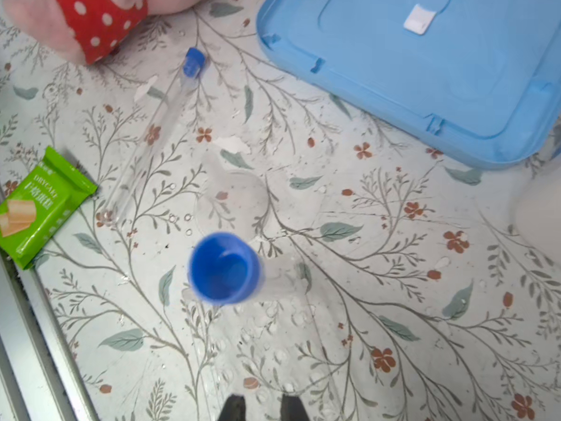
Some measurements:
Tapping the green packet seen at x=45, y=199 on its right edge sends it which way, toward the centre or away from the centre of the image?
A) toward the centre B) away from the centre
B) away from the centre
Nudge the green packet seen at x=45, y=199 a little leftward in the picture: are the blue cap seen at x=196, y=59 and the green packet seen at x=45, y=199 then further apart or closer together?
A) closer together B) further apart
B) further apart
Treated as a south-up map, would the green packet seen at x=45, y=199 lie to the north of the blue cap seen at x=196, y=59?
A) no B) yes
B) yes
